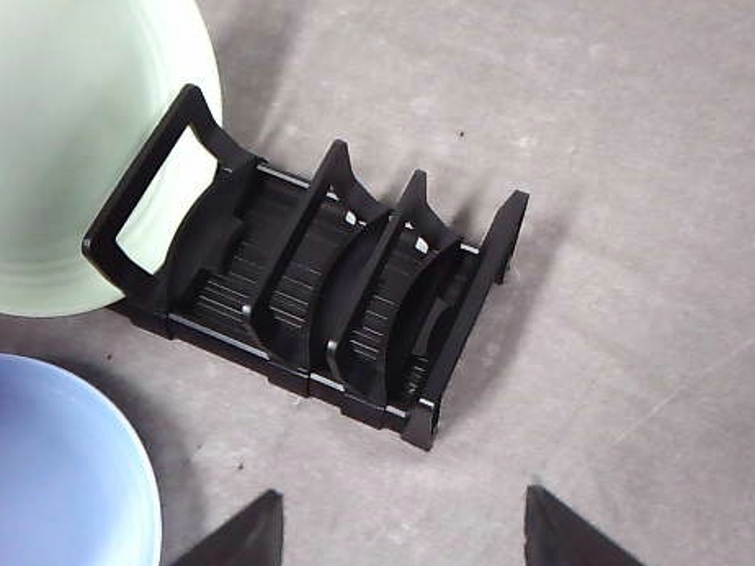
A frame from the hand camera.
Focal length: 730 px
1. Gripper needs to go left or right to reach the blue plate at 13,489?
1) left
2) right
1
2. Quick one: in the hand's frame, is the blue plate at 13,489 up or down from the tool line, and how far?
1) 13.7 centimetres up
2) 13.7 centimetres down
2
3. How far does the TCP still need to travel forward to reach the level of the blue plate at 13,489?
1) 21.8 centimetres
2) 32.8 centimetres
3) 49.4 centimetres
1
